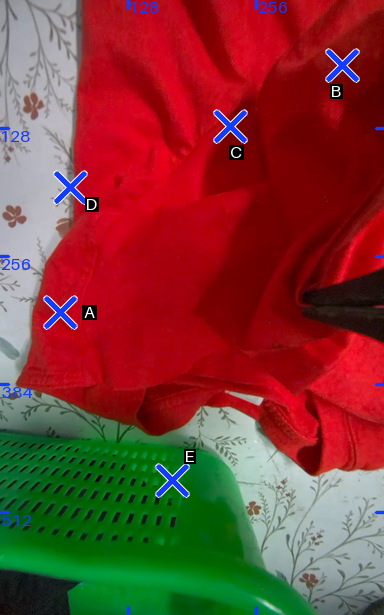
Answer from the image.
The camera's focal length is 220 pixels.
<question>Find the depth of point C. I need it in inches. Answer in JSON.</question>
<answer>{"value_in": 4.9}</answer>
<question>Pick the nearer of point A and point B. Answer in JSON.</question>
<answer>{"value": "point B"}</answer>
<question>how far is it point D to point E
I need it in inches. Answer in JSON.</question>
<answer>{"value_in": 8.4}</answer>
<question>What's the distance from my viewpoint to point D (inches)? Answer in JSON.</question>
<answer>{"value_in": 6.1}</answer>
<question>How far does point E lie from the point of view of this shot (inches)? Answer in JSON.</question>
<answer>{"value_in": 5.6}</answer>
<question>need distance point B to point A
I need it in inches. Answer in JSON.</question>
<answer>{"value_in": 7.7}</answer>
